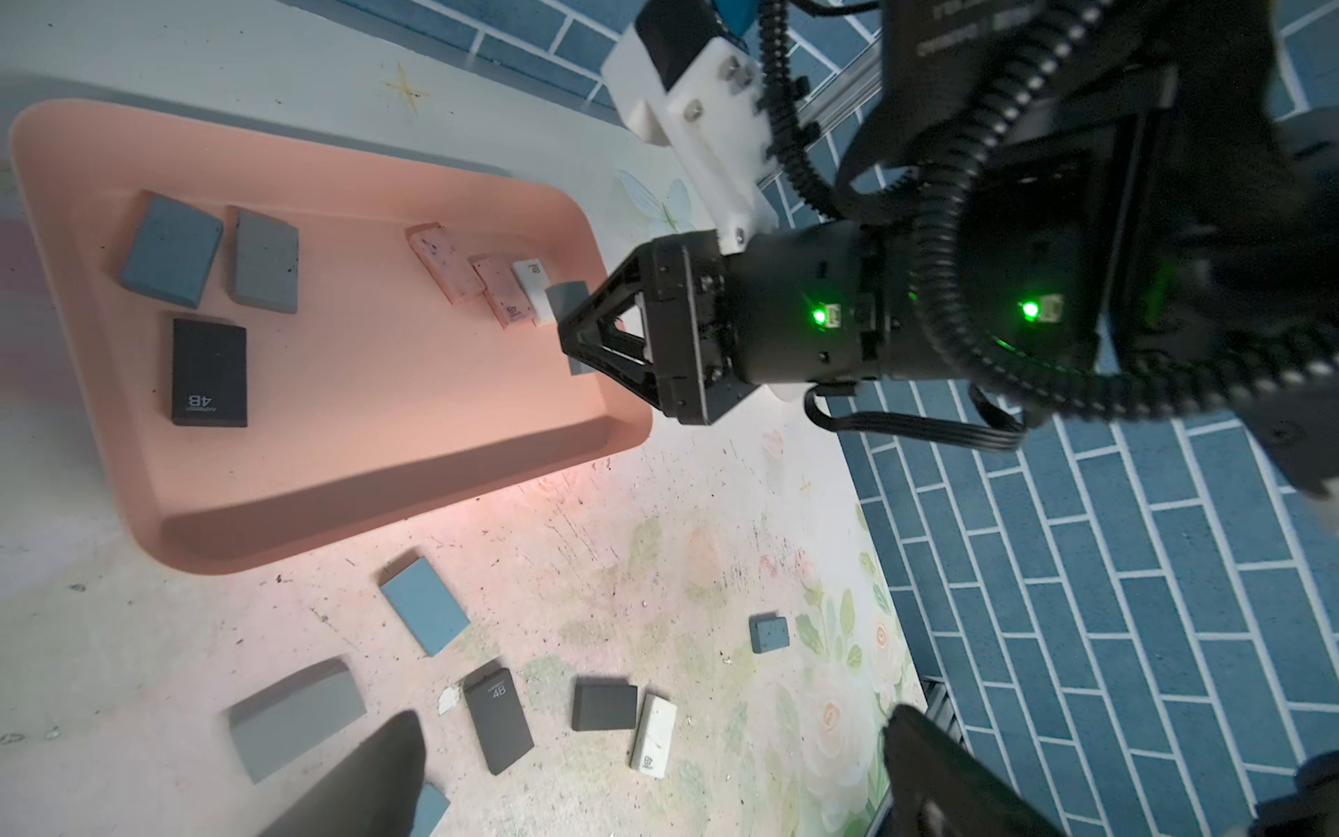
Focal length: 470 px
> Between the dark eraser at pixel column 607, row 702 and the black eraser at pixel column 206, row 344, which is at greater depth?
dark eraser
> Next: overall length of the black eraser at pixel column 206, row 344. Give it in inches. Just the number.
1.8
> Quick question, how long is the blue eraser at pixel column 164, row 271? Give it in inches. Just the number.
1.9
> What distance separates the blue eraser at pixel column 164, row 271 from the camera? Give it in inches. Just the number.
8.3
